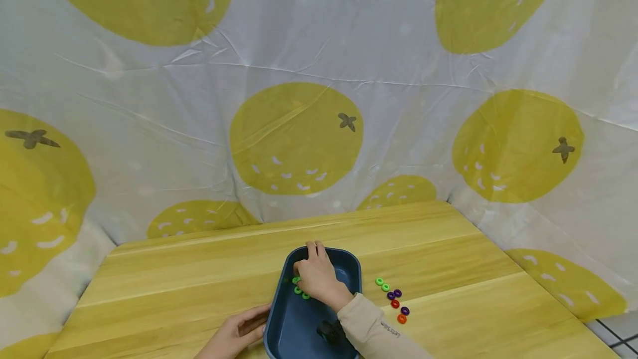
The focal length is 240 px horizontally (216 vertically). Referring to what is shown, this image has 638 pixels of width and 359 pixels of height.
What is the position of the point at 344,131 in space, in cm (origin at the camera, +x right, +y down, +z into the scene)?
(4.6, -13.1, 58.2)

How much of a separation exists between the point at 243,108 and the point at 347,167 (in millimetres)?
314

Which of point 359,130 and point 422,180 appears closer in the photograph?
point 359,130

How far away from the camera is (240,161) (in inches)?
21.39

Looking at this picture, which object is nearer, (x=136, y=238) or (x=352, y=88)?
(x=352, y=88)

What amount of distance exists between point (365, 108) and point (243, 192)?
384 millimetres

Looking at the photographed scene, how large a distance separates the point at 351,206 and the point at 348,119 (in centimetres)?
31.5

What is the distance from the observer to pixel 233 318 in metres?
0.41

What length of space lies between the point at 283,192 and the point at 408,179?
0.39m

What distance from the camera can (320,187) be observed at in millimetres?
668

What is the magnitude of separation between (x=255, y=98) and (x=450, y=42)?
0.45 m

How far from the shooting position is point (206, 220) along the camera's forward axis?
631mm

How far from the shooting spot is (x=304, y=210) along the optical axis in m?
0.70

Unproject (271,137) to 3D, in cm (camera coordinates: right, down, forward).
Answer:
(-12.2, -10.4, 52.5)

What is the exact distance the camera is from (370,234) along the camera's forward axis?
689mm

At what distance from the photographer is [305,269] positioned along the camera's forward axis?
1.488 ft

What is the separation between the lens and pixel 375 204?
76.9cm

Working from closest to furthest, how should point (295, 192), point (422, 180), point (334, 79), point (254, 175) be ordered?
1. point (334, 79)
2. point (254, 175)
3. point (295, 192)
4. point (422, 180)

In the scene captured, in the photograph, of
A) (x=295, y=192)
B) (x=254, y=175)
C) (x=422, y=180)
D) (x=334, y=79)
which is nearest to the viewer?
(x=334, y=79)

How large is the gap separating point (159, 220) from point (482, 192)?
35.70 inches

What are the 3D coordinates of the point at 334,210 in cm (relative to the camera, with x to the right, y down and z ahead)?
(2.6, 10.8, 74.3)

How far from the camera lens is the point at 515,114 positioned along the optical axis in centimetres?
58.8
